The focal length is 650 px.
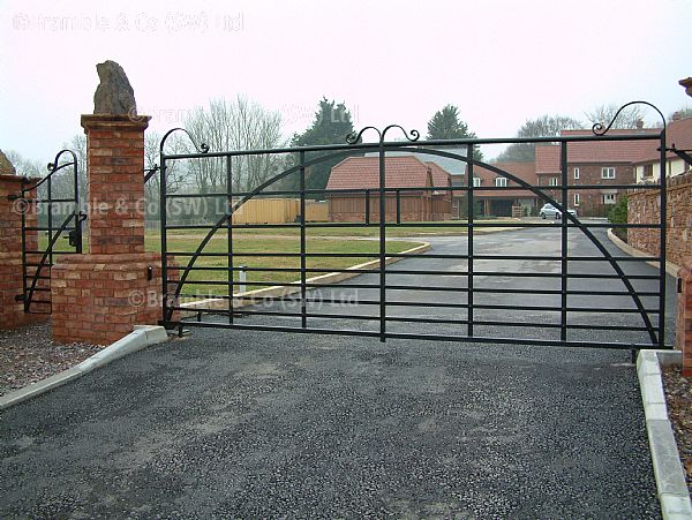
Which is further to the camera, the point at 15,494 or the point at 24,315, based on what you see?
the point at 24,315

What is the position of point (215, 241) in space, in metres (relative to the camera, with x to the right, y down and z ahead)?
(-5.38, -0.76, 26.59)

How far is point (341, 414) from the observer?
4.99 m

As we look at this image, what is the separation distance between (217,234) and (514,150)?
4332 centimetres

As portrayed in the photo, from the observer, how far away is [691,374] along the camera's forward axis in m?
5.32

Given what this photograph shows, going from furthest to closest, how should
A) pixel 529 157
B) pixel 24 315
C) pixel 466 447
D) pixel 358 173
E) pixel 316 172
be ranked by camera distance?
1. pixel 529 157
2. pixel 316 172
3. pixel 358 173
4. pixel 24 315
5. pixel 466 447

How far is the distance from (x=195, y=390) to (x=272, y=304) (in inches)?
183

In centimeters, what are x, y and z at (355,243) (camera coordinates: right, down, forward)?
(36, -60, 2391)

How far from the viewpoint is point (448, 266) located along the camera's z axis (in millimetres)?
16938

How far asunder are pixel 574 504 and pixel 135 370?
437 centimetres

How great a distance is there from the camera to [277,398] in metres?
5.43

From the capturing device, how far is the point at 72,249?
58.9 feet

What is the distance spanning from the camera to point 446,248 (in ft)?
78.3

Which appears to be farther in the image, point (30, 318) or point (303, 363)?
point (30, 318)

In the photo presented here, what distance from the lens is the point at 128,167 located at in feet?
24.6

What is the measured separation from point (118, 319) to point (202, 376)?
5.86ft

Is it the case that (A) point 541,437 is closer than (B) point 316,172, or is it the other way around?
(A) point 541,437

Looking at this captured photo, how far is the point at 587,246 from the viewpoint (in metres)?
25.7

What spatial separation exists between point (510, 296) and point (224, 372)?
6917 millimetres

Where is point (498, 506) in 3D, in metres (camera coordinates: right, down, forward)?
(0.84, 1.35, 3.55)

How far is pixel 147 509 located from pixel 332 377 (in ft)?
8.22

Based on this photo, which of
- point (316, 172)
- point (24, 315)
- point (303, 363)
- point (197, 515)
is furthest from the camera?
point (316, 172)

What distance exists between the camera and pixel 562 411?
16.1 feet
